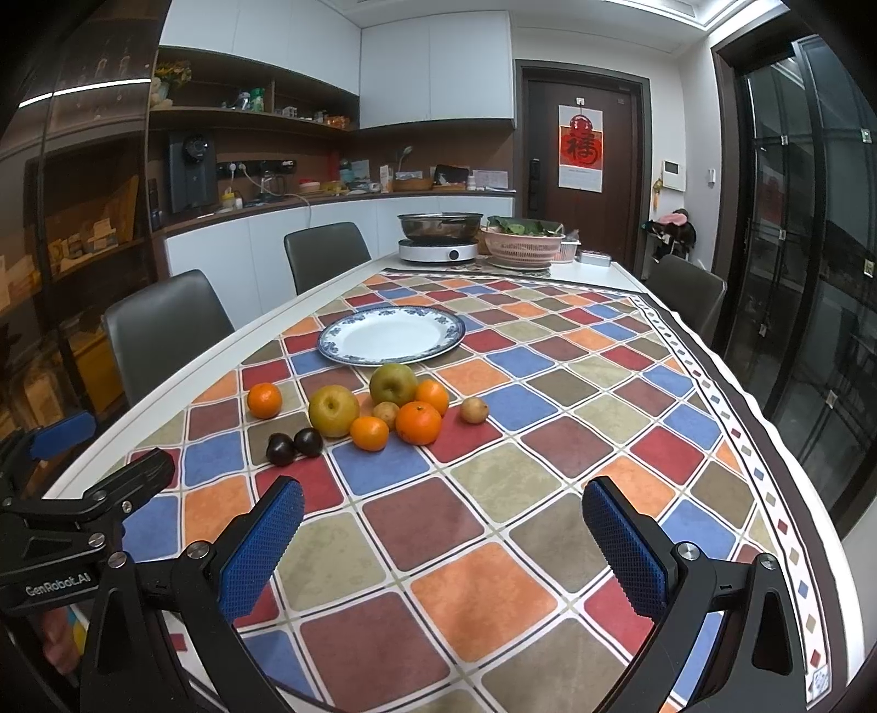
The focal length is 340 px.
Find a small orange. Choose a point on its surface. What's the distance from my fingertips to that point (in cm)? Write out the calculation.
Where the fingertips would meet: at (446, 471), depth ≈ 12.9 cm
Small orange: at (418, 422), depth ≈ 28.5 cm
Ahead = object depth - fingertip depth = 28.5 - 12.9 = 15.6 cm
Right of the fingertips ≈ -2.2 cm
Down from the fingertips ≈ 0.1 cm
Straight-line distance = √(ahead² + right² + down²) = √(15.6² + (-2.2)² + 0.1²) = 15.8 cm
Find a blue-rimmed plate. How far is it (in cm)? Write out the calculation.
Location: (382, 335)
Edges: (318, 341), (464, 328)
Size in pixels = √((464 - 318)² + (341 - 328)²) = 147 px
Actual size ≈ 21.6 cm
Distance from the camera = focal length × actual size / size in pixels = 340 × 21.6 / 147 = 50.0 cm
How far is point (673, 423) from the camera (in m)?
0.310
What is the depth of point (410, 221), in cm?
92.6
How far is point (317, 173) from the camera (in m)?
1.898
